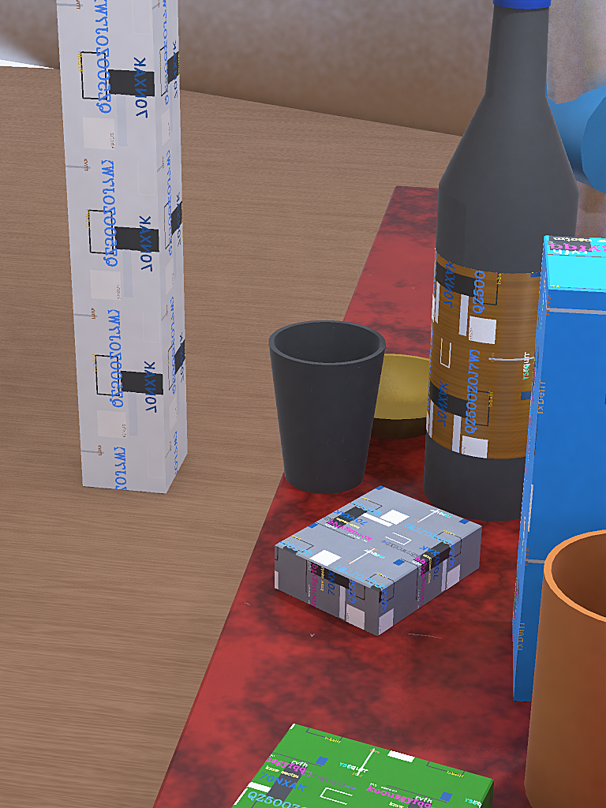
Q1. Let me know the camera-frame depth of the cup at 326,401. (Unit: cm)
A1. 86.6

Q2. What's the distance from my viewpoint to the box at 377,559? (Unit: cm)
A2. 77.8

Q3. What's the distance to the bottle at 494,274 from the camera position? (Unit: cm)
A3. 81.0

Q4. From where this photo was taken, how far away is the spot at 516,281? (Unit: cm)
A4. 81.1

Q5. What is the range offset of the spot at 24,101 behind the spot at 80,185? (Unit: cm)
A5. 261.9

